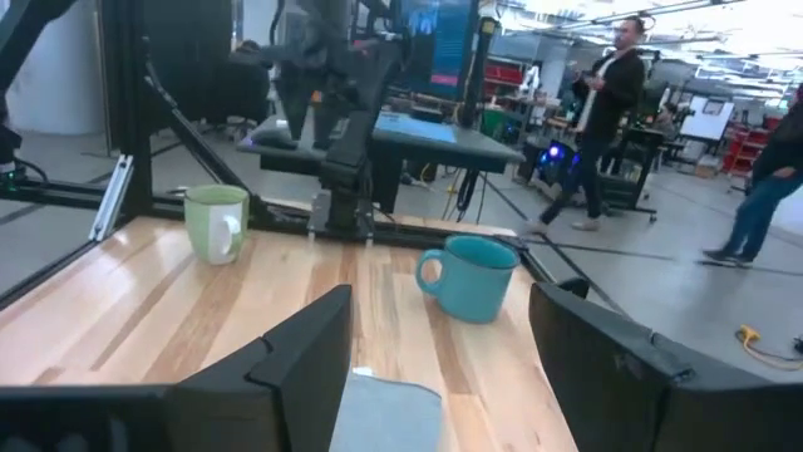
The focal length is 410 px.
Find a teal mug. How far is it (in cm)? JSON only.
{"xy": [468, 276], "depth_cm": 56.3}
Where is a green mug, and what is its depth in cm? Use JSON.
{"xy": [216, 225], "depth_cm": 57.3}
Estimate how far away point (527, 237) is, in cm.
346.6
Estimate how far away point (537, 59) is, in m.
5.130
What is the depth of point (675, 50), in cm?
501.7
